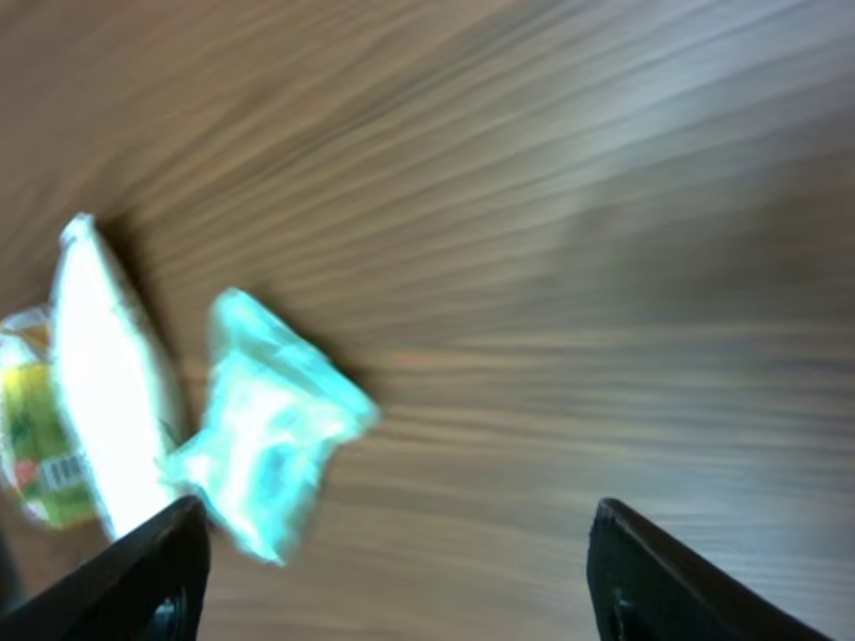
whats the distance gripper tips -> the black-and-white barcode
Answer in centimeters.
34.3 cm
